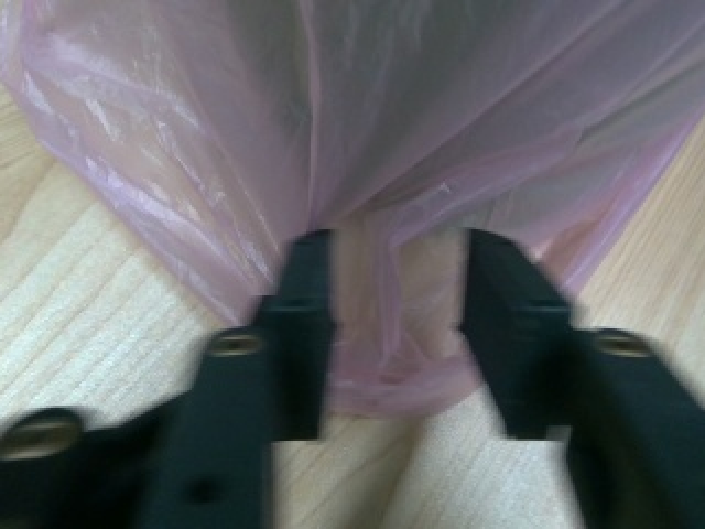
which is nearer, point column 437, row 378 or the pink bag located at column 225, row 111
point column 437, row 378

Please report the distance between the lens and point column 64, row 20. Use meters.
0.157

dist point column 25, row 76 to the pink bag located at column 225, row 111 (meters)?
0.074

